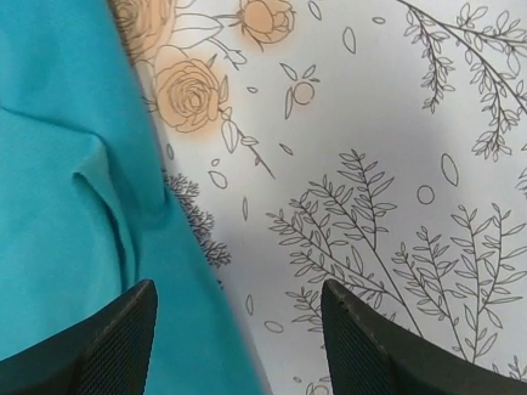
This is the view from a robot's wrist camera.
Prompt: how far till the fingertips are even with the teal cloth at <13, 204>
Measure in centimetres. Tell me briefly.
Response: Around 4.4cm forward.

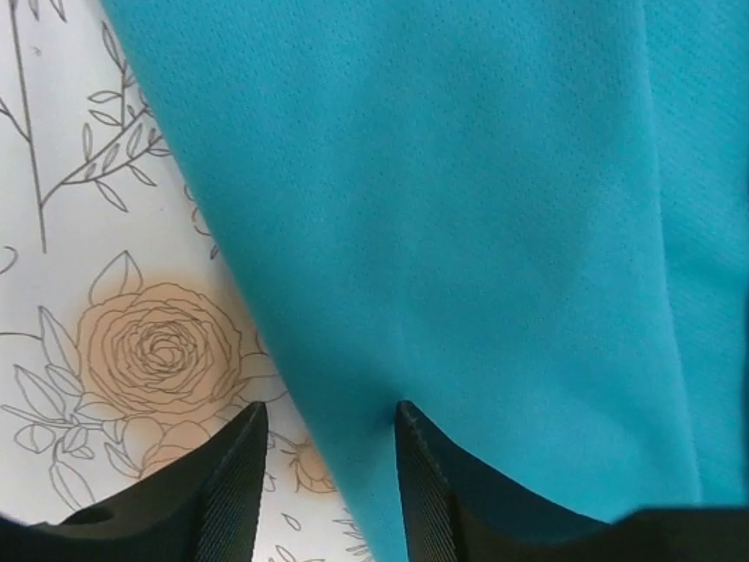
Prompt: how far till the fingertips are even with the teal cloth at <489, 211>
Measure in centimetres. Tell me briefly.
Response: Around 2.8cm forward.

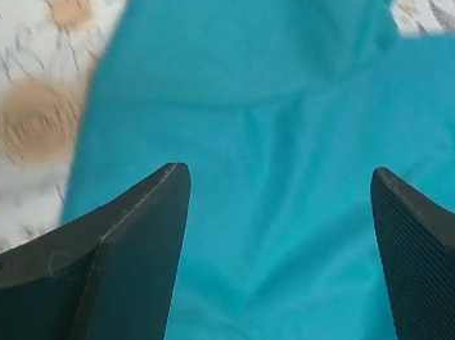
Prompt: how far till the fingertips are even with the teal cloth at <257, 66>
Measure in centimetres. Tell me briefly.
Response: Around 10.9cm forward.

